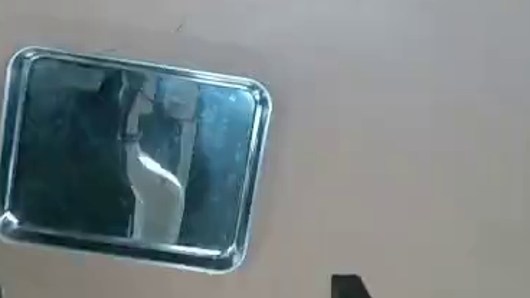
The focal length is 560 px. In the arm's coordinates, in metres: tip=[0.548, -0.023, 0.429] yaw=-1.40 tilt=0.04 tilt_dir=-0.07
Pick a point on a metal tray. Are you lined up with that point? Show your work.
Metal tray: pixel (128, 157)
Spot straight below the gripper: (191, 107)
Error right in the image ~ -0.066 m
Error up in the image ~ -0.052 m
Image right, in the arm's axes = (cos(yaw), sin(yaw)) = (cos(-1.40), sin(-1.40)) = (0.170, -0.985)
Image up, in the arm's axes = (-sin(yaw), cos(yaw)) = (0.985, 0.170)
Move = error right * image right + error up * image up = -0.066 * (0.170, -0.985) + (-0.052) * (0.985, 0.170) = (-0.062, 0.056) m
New position = tip + move = (0.548, -0.023) + (-0.062, 0.056) = (0.486, 0.033) m
Length of the move = sqrt((-0.062)**2 + 0.056**2) = 0.084 m
Lined up (within 0.02 m)? 0.084 >= 0.02, so no
